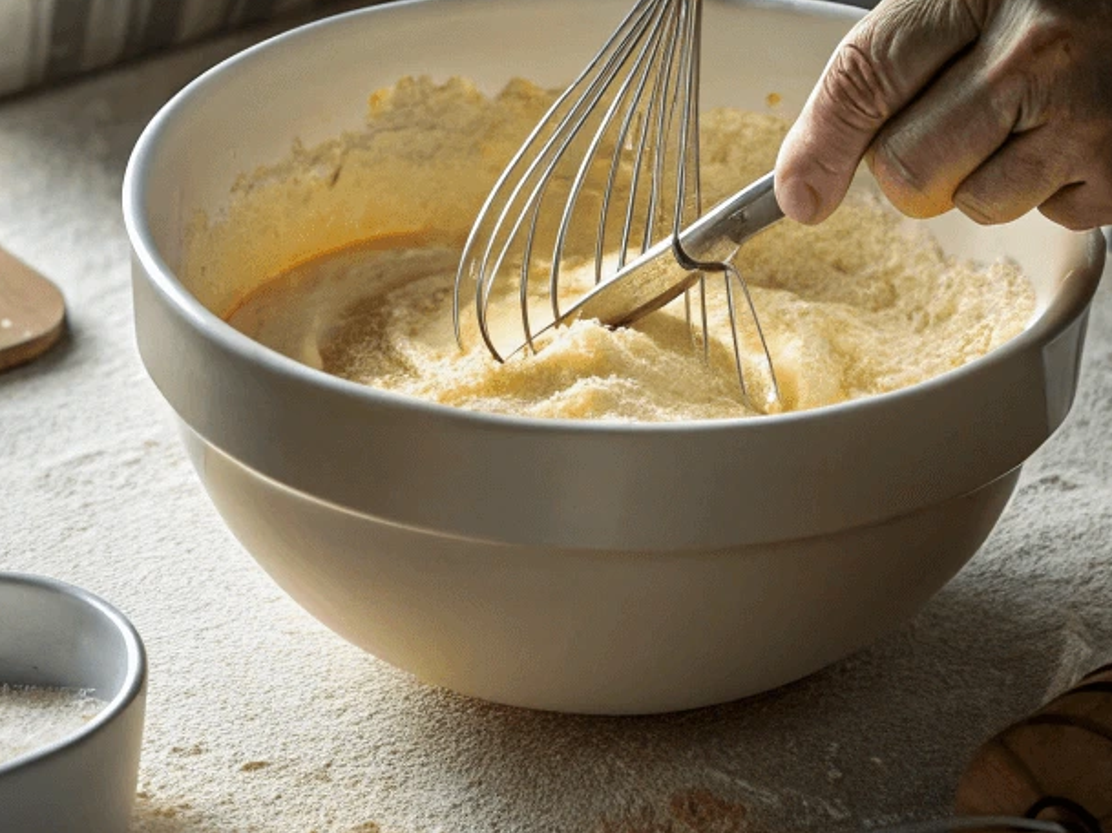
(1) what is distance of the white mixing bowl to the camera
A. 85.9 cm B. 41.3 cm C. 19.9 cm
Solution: A. 85.9 cm
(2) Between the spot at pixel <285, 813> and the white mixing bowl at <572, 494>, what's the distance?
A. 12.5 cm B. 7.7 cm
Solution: A. 12.5 cm
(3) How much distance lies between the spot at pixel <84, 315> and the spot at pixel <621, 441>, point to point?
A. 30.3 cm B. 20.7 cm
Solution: A. 30.3 cm
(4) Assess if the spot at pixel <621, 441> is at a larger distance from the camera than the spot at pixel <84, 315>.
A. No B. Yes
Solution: A. No
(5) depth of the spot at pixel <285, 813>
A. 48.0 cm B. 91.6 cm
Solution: B. 91.6 cm
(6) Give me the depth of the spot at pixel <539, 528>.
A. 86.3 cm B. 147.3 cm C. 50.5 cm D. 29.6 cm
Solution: A. 86.3 cm
